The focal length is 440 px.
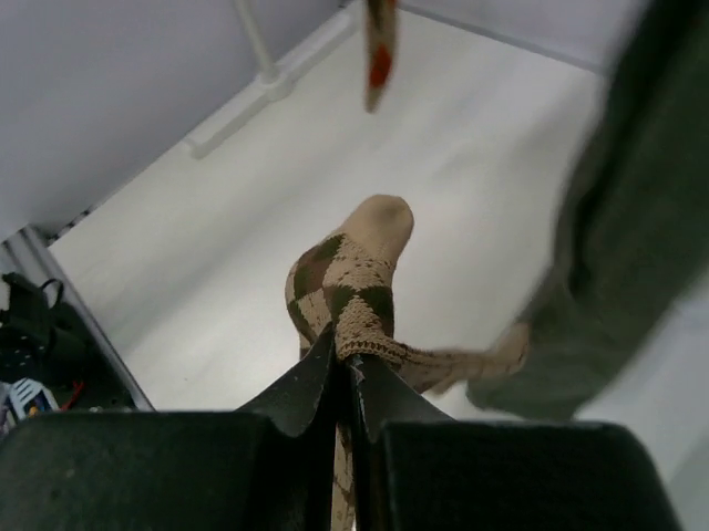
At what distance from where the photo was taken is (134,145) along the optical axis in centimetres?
74.3

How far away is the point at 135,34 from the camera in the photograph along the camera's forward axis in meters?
0.65

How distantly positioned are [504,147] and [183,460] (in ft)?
1.93

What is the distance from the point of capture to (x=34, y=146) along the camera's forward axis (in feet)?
2.11

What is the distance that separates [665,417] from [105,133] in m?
0.83

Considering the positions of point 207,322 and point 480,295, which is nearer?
point 480,295

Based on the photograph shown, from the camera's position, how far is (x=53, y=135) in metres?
0.65

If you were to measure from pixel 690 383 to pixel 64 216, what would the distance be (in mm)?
883

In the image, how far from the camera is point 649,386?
38.4 centimetres

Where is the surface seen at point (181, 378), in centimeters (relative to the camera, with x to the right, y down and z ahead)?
(-19.9, 12.6, 49.6)

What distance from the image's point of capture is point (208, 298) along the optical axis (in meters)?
0.54

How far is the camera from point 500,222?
1.649 feet

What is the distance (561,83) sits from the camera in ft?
1.93

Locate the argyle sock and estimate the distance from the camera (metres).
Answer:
(352, 282), 0.137 metres

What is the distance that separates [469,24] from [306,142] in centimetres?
34.0

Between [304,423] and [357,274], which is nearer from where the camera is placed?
[304,423]

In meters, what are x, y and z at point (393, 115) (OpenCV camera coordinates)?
(0.057, -0.224, 0.631)

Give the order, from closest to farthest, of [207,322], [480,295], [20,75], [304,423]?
[304,423], [480,295], [207,322], [20,75]
